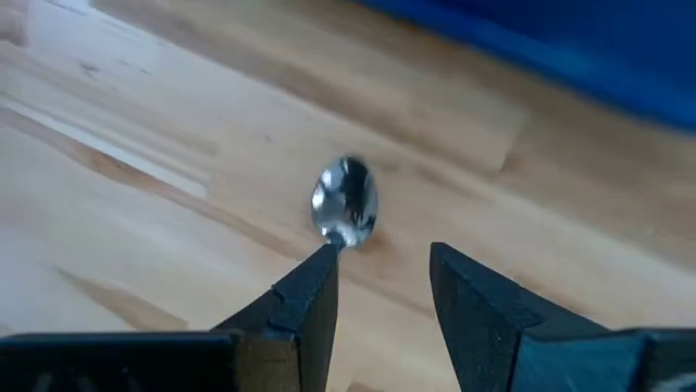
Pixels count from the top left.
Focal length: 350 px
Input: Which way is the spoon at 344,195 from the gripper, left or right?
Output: left
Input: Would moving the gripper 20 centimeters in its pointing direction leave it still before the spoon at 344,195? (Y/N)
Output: N
